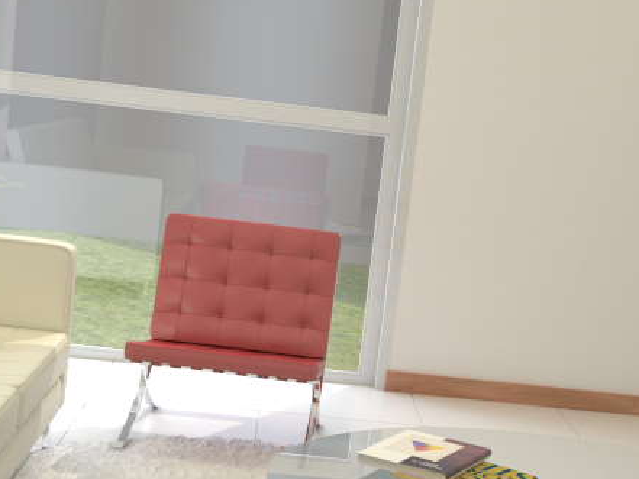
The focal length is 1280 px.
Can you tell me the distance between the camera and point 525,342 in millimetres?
6000

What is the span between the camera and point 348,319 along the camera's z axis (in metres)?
6.04

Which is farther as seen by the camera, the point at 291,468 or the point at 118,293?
the point at 118,293

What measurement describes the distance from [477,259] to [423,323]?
0.39 m

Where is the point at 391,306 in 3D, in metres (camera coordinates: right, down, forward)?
(0.34, 0.31, 5.97)

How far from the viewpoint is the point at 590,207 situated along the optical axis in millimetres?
5927

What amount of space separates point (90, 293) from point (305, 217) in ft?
3.44

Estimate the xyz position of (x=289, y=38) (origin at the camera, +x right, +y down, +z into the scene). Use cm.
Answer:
(-14, -92, 588)

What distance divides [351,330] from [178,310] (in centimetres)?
121

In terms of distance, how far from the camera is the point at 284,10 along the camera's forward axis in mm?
5864

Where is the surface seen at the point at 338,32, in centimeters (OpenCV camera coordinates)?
(9, -94, 588)

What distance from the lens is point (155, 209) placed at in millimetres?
5963

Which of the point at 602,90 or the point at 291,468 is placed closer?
the point at 291,468

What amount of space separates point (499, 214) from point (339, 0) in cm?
122

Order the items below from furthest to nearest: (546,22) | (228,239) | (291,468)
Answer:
(546,22)
(228,239)
(291,468)

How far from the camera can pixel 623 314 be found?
5.99 m

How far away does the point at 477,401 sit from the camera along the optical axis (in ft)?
19.7

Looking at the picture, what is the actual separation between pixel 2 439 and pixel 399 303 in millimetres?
2771

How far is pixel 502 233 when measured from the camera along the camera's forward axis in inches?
234

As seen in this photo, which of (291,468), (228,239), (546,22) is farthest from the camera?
(546,22)

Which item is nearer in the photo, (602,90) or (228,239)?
(228,239)

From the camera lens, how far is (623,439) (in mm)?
5570

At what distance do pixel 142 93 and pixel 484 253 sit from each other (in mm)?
1730
